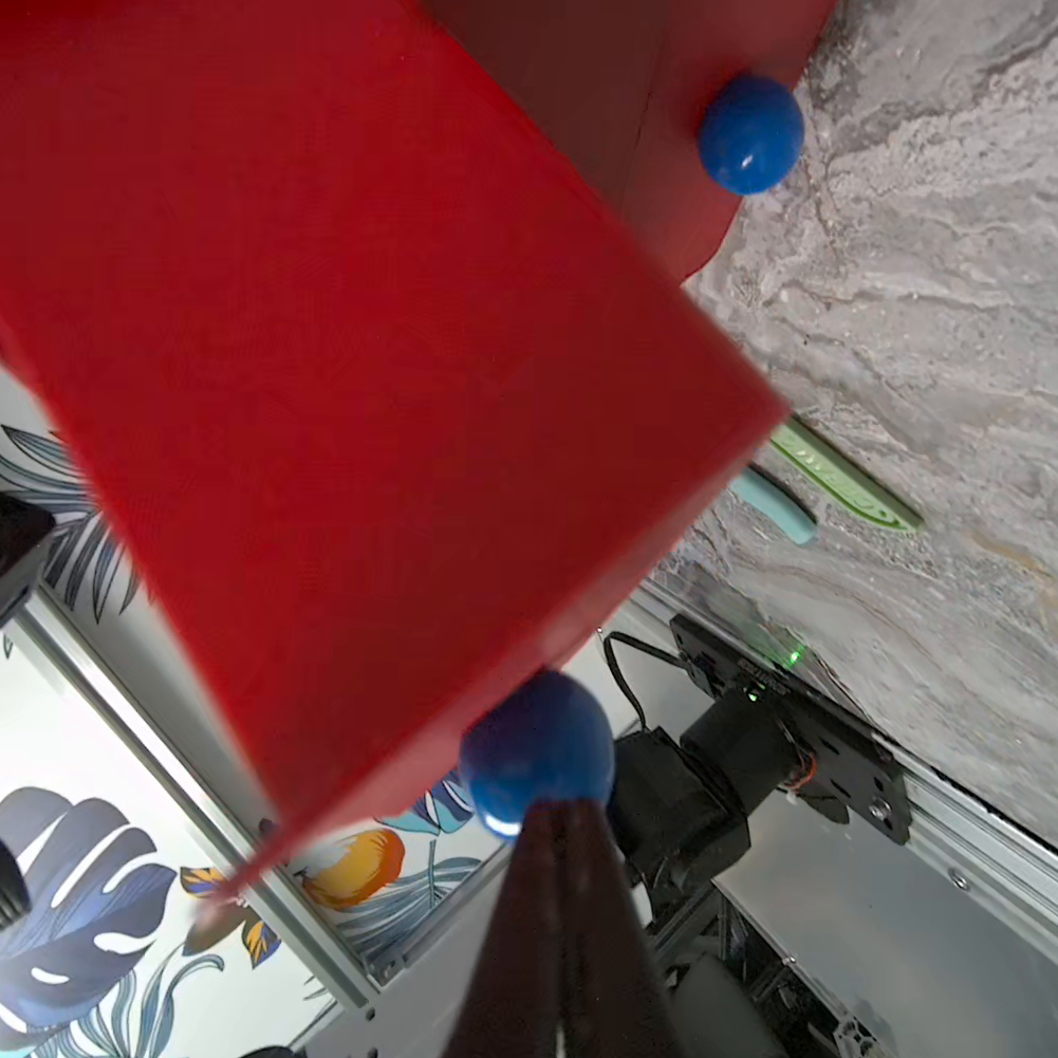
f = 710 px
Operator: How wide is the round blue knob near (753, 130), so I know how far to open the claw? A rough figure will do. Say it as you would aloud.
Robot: One inch
